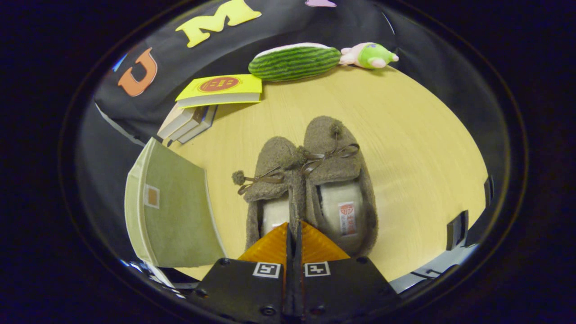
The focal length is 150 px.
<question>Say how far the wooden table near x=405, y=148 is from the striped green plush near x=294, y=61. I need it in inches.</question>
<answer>14.5 in</answer>
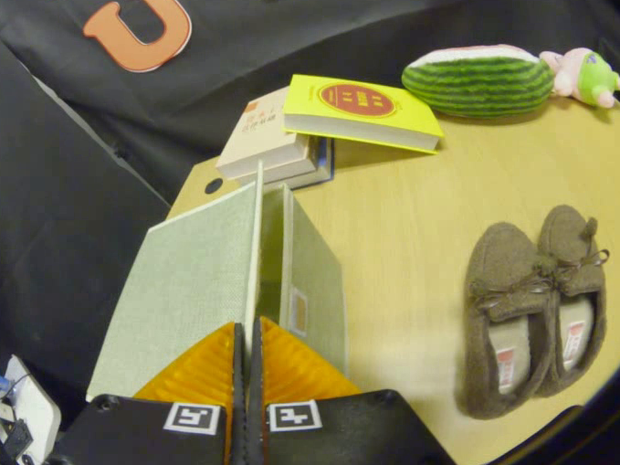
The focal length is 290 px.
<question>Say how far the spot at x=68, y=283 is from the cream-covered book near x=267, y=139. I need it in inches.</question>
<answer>33.4 in</answer>
